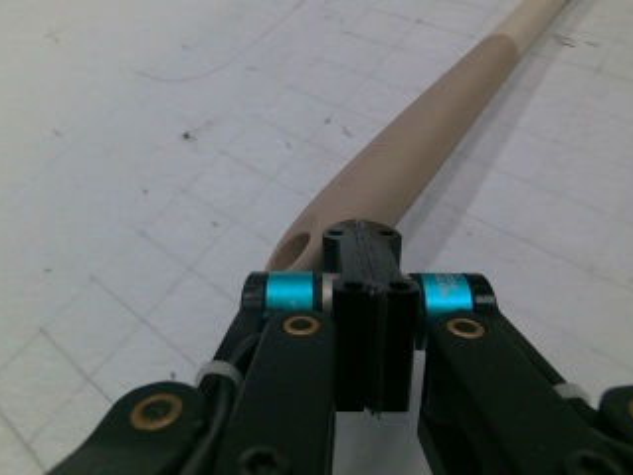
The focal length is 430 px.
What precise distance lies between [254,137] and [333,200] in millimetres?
61

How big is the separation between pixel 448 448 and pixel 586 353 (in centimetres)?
5.8

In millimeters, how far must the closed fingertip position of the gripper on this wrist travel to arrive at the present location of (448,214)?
37

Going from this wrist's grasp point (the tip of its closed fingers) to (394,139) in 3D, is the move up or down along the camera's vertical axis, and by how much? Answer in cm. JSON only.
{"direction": "up", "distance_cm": 3.5}

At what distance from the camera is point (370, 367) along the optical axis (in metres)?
0.07

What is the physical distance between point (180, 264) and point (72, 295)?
3.5 cm

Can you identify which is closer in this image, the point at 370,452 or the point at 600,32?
the point at 370,452

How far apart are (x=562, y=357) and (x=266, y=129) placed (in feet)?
0.39

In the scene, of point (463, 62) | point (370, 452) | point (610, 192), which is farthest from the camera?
point (463, 62)

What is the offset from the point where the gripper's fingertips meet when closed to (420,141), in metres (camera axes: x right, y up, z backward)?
(0.020, 0.034, -0.007)

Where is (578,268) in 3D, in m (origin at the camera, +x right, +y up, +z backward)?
(0.071, -0.008, -0.115)

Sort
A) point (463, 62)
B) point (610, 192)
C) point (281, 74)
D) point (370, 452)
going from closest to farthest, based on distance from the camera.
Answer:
point (370, 452)
point (610, 192)
point (463, 62)
point (281, 74)

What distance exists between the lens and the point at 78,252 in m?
0.14

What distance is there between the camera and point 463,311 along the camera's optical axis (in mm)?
72

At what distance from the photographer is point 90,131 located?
17.2cm

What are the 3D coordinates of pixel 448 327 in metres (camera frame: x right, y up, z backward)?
(0.021, -0.014, -0.068)

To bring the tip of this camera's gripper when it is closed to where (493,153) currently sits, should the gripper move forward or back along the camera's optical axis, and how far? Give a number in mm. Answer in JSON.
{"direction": "forward", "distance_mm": 26}

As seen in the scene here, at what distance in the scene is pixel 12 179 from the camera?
0.16 m

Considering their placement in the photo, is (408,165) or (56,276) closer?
(408,165)

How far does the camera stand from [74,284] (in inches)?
5.27

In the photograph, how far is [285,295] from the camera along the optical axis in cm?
7.8

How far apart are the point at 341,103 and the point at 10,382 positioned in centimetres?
13.8

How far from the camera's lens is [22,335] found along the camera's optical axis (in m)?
0.13

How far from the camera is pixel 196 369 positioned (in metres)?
0.11

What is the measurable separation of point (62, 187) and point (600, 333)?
17.7 centimetres

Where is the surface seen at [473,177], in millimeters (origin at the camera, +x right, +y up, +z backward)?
(50, 19, -136)

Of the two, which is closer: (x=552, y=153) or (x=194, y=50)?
(x=552, y=153)
